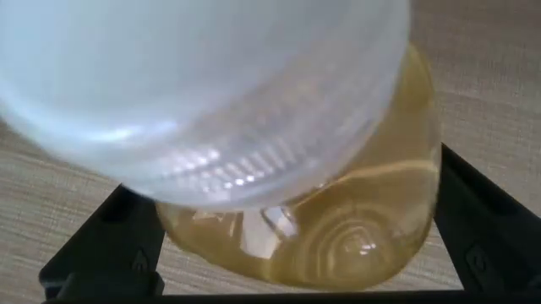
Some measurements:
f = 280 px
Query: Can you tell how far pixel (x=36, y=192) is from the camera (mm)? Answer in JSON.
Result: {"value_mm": 206}
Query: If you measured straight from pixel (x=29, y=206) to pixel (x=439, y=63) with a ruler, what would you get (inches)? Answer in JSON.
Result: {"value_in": 13.1}
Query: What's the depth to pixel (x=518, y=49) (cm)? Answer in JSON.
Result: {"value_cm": 21.7}
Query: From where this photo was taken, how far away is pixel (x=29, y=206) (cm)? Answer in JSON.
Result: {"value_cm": 20.4}
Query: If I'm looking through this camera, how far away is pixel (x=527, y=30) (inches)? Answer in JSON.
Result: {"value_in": 8.6}
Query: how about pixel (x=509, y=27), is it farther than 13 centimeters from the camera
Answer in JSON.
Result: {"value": true}
